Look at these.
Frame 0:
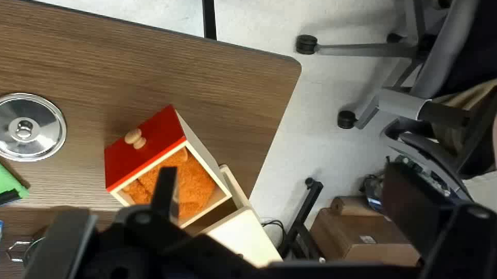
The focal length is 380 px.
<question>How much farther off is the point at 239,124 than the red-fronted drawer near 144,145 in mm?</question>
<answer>107 millimeters</answer>
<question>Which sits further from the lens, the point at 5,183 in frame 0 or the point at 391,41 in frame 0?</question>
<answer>the point at 391,41 in frame 0</answer>
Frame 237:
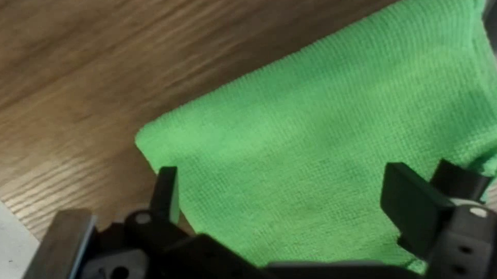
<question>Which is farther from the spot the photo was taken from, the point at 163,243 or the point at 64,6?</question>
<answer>the point at 64,6</answer>
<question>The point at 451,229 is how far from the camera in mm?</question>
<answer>109 millimeters</answer>
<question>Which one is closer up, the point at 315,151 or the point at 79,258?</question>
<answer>the point at 79,258</answer>
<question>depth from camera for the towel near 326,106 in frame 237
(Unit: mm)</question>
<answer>182 millimeters</answer>
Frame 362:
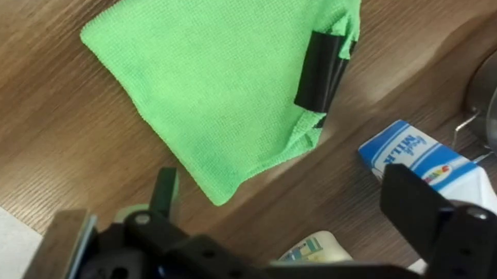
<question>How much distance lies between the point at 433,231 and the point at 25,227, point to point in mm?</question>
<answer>1176 millimeters</answer>
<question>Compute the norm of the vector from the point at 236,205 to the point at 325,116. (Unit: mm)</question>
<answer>98 millimeters</answer>
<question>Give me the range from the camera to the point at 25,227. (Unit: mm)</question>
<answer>1045 millimeters</answer>
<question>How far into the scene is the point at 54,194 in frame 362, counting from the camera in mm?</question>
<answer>268 millimeters</answer>
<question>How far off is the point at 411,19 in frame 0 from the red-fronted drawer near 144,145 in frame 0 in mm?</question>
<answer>929 millimeters</answer>
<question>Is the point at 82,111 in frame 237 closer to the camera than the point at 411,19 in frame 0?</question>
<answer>yes</answer>
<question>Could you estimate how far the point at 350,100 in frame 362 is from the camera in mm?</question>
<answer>282 millimeters</answer>
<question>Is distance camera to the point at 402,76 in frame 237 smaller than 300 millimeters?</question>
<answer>yes</answer>
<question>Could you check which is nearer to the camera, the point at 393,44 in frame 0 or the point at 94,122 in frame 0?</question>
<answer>the point at 94,122 in frame 0</answer>
